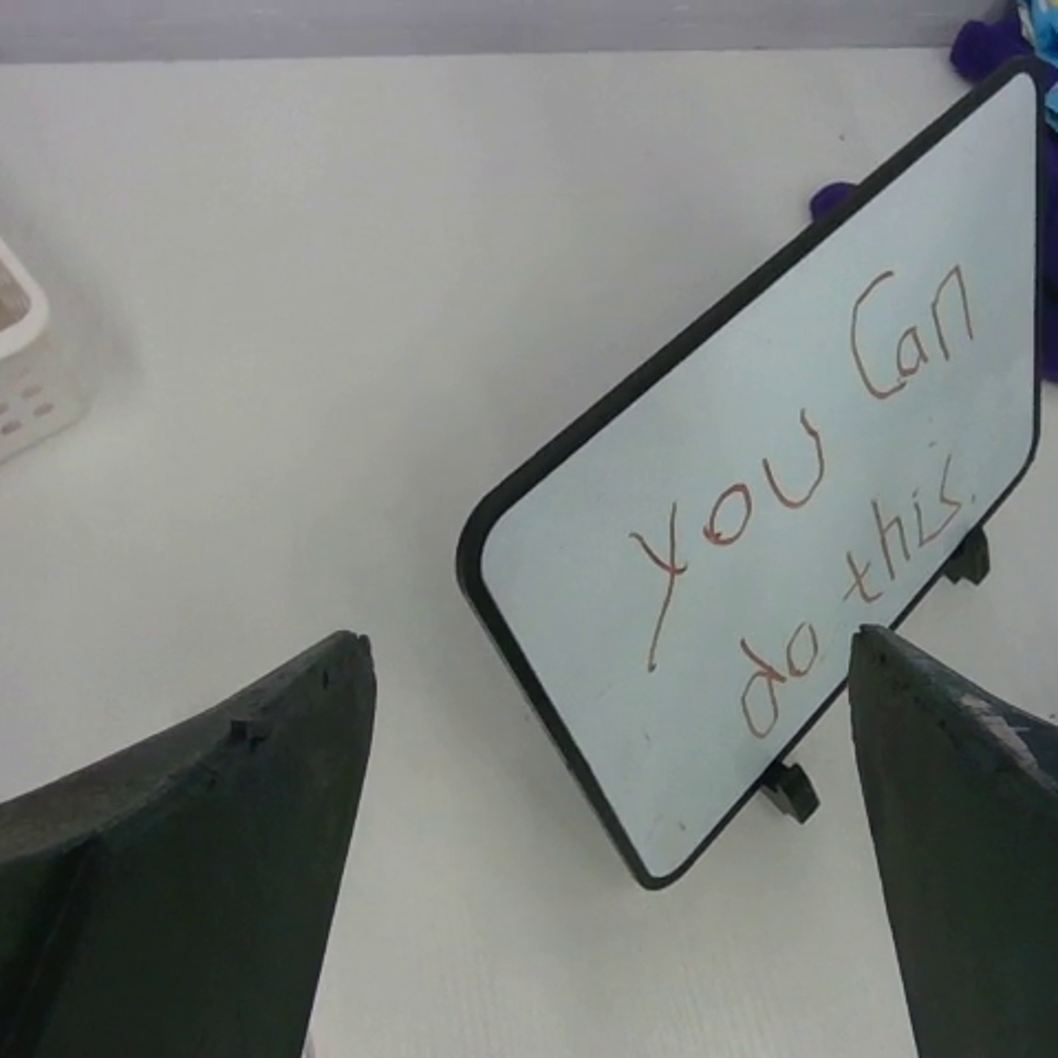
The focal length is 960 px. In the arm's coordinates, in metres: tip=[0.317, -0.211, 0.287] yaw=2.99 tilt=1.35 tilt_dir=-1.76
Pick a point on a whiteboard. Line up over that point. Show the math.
Whiteboard: pixel (739, 516)
Spot straight below the gripper: (497, 869)
Gap right in the image ≈ 0.068 m
Gap up in the image ≈ 0.098 m
Image right, in the arm's axes = (cos(yaw), sin(yaw)) = (cos(2.99), sin(2.99)) = (-0.989, 0.151)
Image up, in the arm's axes = (-sin(yaw), cos(yaw)) = (-0.151, -0.989)
Move = gap right * image right + gap up * image up = 0.068 * (-0.989, 0.151) + 0.098 * (-0.151, -0.989) = (-0.082, -0.087) m
New position = tip + move = (0.317, -0.211) + (-0.082, -0.087) = (0.235, -0.298) m
Length of the move = sqrt((-0.082)^2 + (-0.087)^2) = 0.120 m
Lined up before the move (within 0.02 m)? 0.120 >= 0.02, so no
